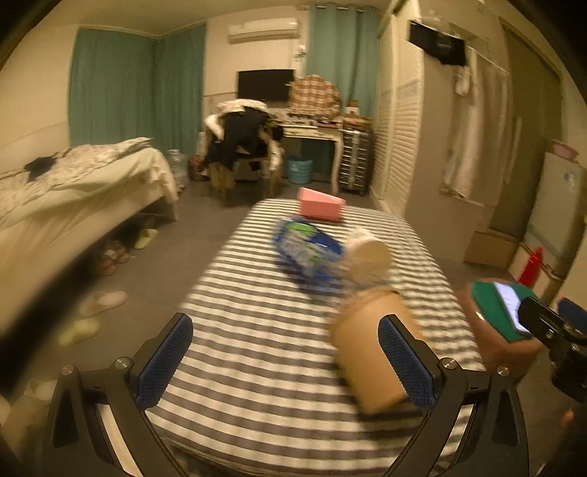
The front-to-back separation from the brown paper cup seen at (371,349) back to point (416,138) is 83 centimeters.
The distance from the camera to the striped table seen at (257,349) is 22 centimeters.
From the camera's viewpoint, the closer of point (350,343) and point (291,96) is point (350,343).
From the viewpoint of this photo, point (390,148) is 165 centimeters away.
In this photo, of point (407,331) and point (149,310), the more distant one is point (149,310).
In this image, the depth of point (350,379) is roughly 16 centimeters.
